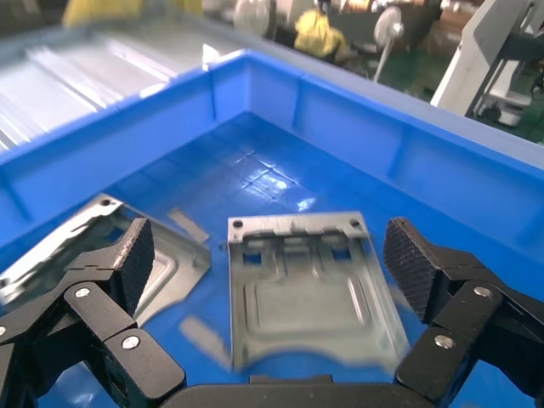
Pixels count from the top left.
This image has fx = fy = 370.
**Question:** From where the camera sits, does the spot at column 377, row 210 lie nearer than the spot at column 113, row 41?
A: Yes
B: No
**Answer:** A

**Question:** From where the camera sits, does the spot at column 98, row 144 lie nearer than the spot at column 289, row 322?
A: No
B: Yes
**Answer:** A

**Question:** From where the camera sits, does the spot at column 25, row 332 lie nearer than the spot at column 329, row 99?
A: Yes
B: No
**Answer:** A

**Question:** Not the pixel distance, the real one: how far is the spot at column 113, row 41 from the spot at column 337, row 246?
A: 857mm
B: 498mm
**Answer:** B

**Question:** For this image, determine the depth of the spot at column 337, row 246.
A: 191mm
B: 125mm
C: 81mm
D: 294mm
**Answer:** D

